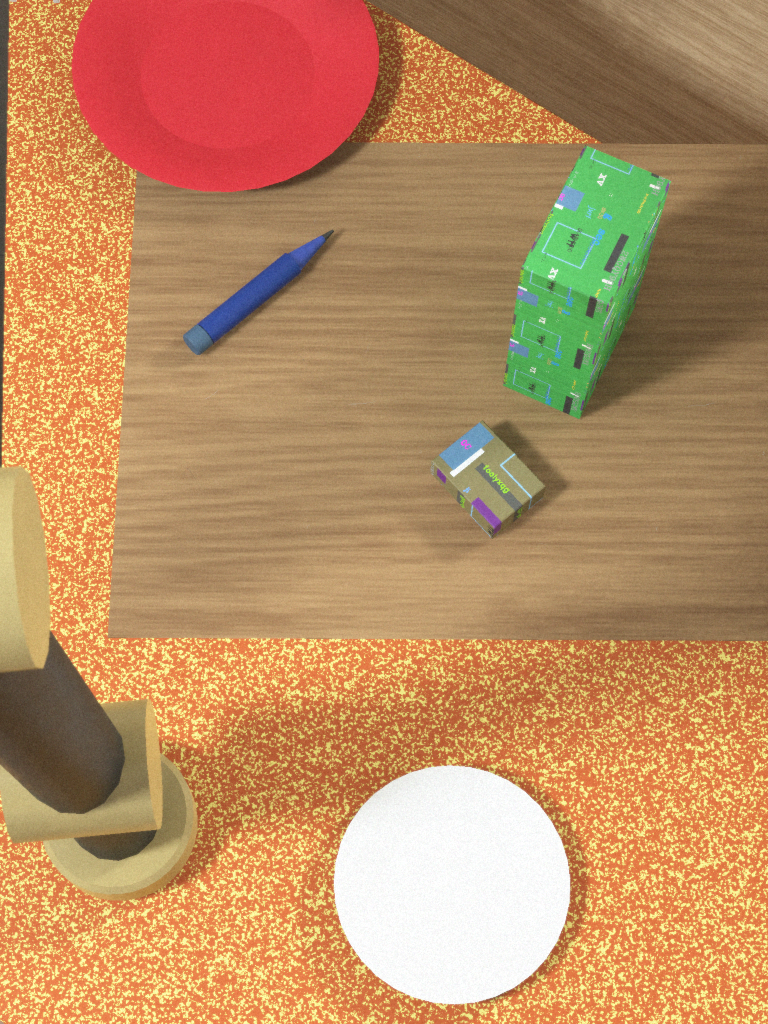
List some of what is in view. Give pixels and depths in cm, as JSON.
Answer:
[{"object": "box", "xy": [582, 280], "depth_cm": 109.0}]

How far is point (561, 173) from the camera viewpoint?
4.329 feet

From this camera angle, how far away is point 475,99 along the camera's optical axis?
1343 millimetres

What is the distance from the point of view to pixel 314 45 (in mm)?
1353

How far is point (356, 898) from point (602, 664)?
0.23m

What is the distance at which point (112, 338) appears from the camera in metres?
1.27

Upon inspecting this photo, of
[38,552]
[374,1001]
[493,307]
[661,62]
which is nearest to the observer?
[38,552]

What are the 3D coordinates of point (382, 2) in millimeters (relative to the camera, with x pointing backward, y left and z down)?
(-1890, 2, -546)

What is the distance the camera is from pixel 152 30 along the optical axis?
4.454 feet

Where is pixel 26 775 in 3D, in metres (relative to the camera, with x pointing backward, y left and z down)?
(-0.854, 0.173, 0.128)

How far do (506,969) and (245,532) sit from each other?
342mm

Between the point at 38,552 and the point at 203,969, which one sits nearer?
the point at 38,552

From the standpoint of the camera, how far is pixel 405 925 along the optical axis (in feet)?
3.67

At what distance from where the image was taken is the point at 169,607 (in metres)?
1.20

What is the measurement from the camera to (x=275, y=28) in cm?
136.0

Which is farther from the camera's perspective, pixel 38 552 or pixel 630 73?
pixel 630 73

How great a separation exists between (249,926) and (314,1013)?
0.07 m

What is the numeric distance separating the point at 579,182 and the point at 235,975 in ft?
1.79
